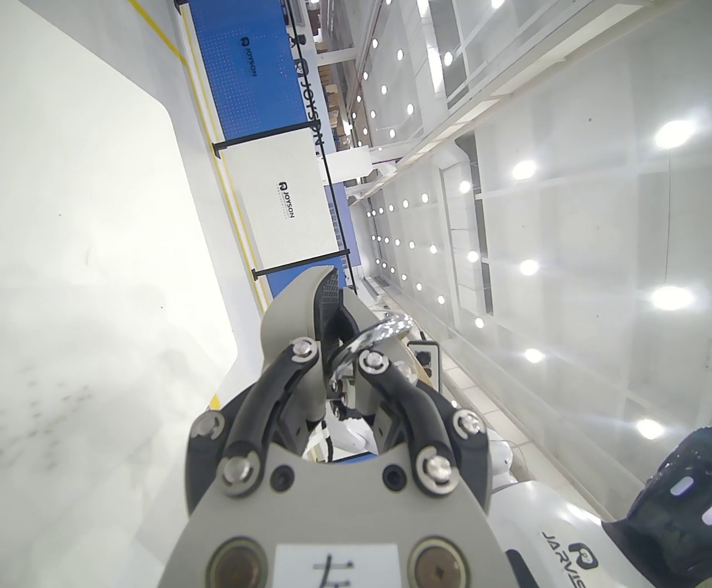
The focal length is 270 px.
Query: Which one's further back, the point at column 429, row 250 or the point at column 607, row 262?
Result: The point at column 429, row 250
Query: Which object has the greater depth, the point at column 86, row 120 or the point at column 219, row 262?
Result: The point at column 219, row 262
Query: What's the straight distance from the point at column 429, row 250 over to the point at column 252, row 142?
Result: 10.17 m
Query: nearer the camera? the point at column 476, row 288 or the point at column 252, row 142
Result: The point at column 252, row 142
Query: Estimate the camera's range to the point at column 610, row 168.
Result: 5.72 m
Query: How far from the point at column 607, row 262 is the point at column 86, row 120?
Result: 9.00 m
